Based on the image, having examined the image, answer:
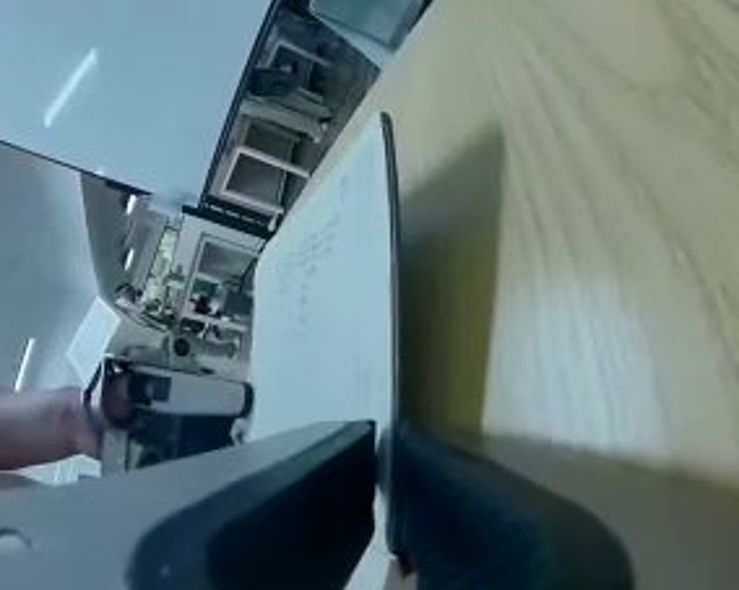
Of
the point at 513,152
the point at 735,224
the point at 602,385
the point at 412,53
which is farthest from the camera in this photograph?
the point at 412,53

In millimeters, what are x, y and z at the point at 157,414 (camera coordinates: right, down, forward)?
(-163, 96, 287)

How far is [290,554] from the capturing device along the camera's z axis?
0.269 ft

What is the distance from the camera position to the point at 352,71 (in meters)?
3.32

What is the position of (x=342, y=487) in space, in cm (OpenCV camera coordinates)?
(-0.7, 5.0, 9.9)

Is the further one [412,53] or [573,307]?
[412,53]

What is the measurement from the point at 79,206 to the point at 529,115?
17.546 feet

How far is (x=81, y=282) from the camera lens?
173.61 inches

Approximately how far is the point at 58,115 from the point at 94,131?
0.365ft

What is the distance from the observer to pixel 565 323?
0.09m

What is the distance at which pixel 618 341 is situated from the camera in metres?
0.08

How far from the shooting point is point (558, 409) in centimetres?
8.8

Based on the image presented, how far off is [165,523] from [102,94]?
1050 millimetres

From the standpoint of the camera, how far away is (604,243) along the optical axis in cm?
8.5

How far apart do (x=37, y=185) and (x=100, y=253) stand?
107.3 cm

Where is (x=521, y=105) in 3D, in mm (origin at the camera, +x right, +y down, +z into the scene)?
(53, -65, 121)

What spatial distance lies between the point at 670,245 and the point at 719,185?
0.63 inches

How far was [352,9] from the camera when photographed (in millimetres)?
803

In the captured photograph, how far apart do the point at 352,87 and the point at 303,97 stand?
0.67 metres

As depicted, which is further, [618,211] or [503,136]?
[503,136]

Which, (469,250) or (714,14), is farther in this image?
(469,250)

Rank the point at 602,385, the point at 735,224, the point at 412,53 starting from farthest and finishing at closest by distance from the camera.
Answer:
the point at 412,53
the point at 602,385
the point at 735,224

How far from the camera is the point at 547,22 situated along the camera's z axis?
114 millimetres
